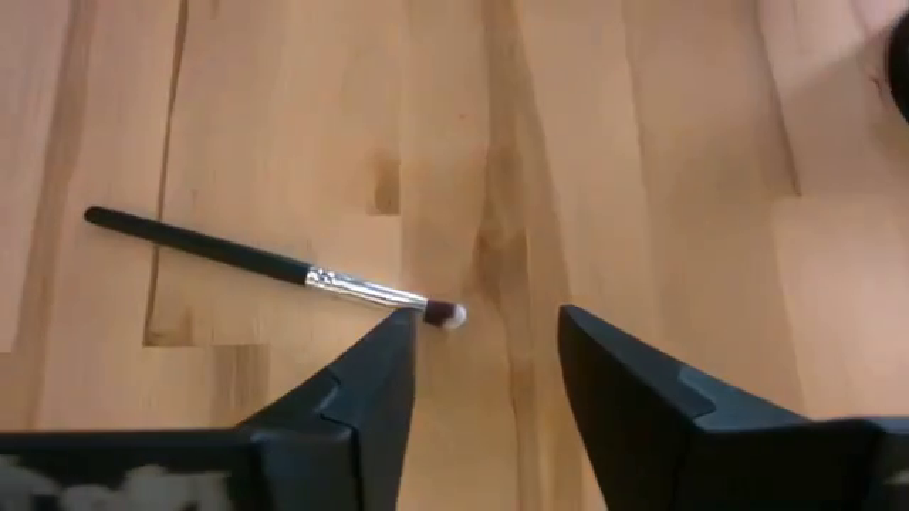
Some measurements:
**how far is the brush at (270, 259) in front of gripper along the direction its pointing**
5.3 cm

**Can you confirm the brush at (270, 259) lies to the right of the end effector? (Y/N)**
N

